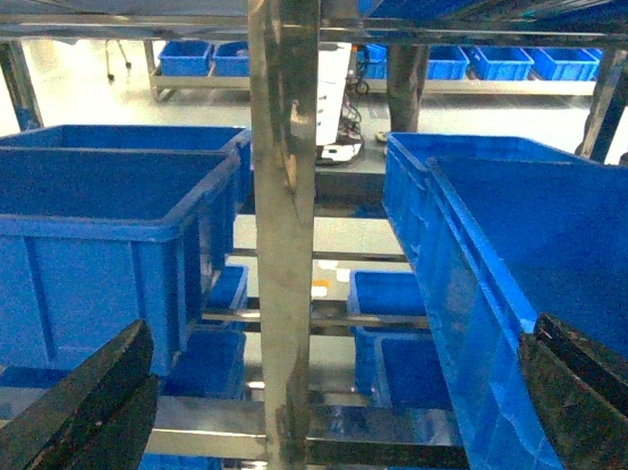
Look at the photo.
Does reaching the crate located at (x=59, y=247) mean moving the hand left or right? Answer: Left
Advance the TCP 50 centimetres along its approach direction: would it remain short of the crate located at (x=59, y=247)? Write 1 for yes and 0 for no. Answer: 0
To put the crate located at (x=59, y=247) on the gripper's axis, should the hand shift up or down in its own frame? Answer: Down
